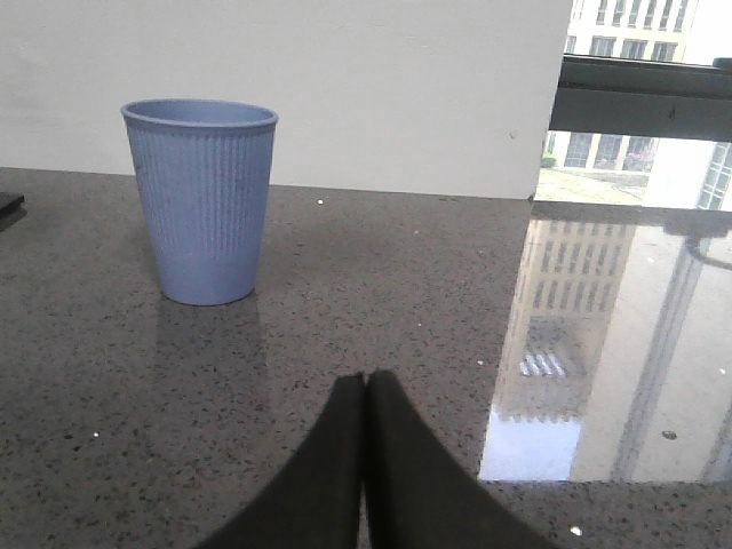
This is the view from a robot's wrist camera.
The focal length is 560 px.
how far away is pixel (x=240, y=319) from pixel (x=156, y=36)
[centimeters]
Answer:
Around 33.6 centimeters.
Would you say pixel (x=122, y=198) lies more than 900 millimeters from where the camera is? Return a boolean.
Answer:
False
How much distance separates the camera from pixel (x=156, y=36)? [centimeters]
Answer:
I'd say 51.9 centimeters.
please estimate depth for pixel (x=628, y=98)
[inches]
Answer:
That's 28.5 inches.
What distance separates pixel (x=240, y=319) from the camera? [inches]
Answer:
Looks like 12.6 inches.
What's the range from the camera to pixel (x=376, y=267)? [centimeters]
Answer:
Maybe 40.7 centimeters.
